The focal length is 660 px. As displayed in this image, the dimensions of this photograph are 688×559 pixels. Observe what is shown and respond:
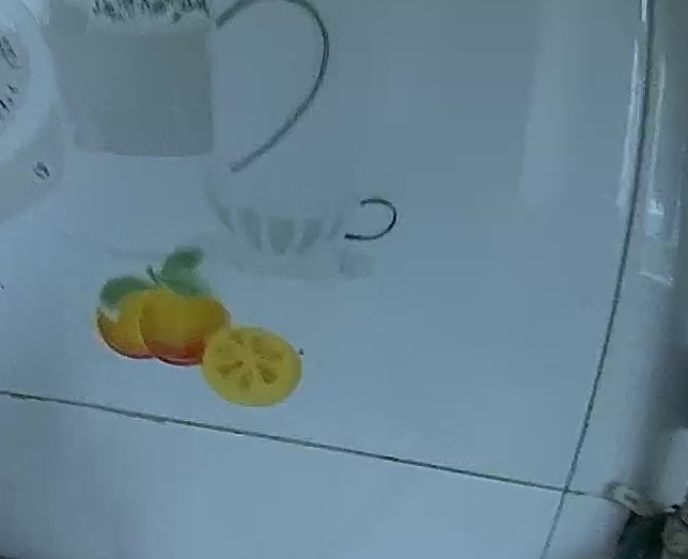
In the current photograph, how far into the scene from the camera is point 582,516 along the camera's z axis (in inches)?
11.28

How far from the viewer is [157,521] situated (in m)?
0.309

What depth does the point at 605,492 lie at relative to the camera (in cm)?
28.3

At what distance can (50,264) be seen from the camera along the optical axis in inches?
11.44

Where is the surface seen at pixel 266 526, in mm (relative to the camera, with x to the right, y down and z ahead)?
(-37, 120, 304)

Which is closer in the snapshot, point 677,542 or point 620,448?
point 677,542

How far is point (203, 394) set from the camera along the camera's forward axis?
295 millimetres

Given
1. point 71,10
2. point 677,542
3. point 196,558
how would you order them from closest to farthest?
point 677,542
point 71,10
point 196,558

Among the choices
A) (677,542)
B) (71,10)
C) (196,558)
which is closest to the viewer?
(677,542)

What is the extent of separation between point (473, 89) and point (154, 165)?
13.9cm

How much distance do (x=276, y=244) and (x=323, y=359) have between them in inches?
2.14

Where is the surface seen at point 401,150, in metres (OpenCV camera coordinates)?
(0.024, -0.054, 0.269)

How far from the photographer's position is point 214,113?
10.76 inches

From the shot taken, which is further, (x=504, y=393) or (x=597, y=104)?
(x=504, y=393)

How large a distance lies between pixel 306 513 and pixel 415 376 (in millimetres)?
86

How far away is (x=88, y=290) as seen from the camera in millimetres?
291

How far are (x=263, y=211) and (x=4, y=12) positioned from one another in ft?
0.533

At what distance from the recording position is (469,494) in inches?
11.44

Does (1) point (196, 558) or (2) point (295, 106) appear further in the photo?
(1) point (196, 558)

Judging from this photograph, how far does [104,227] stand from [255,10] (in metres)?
0.119

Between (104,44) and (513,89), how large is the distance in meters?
0.175

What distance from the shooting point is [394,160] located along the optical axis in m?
0.270

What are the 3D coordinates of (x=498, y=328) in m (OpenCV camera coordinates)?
(0.066, 0.019, 0.277)
